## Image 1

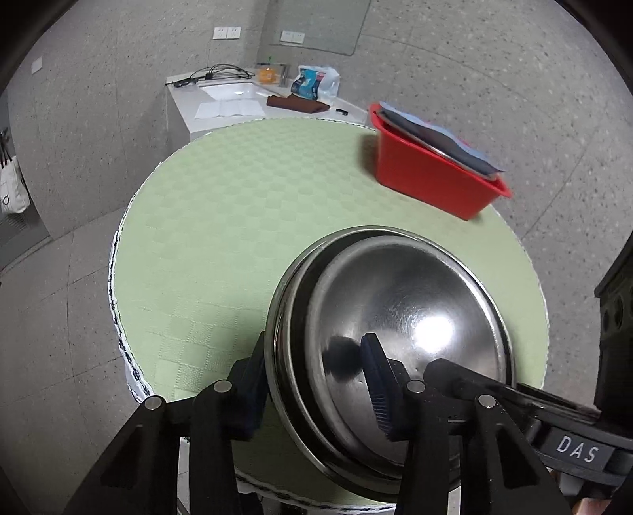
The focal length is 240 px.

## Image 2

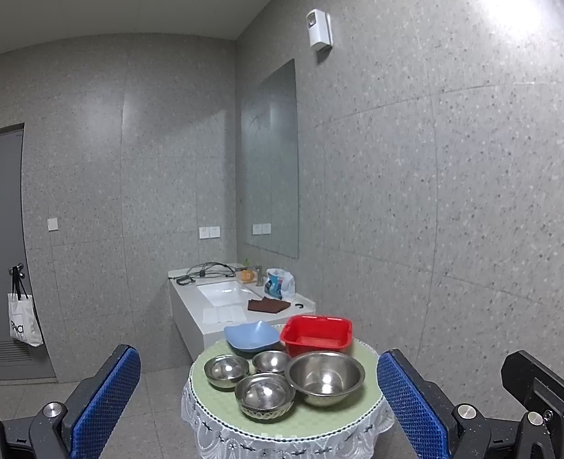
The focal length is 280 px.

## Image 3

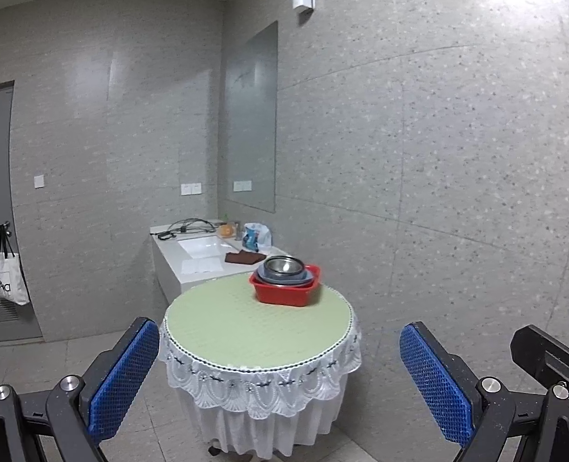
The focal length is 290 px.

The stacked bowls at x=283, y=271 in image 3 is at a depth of 972 mm.
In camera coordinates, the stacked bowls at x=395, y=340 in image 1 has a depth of 138 mm.
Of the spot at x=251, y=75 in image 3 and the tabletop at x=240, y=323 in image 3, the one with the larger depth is the spot at x=251, y=75 in image 3.
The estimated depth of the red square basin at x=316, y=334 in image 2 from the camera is 967 mm.
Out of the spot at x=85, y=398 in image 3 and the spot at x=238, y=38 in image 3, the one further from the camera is the spot at x=238, y=38 in image 3.
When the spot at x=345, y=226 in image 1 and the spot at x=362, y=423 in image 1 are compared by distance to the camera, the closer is the spot at x=362, y=423 in image 1.
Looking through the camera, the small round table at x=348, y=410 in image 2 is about 582 mm away.
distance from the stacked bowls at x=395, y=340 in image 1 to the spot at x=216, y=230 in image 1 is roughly 176 mm
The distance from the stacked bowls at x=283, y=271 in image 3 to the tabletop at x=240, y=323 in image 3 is 242 mm.
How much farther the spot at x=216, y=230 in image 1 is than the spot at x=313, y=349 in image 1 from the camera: 108 mm.
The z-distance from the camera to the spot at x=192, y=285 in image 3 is 1258 mm.
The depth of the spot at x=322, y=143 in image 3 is 1235 mm.
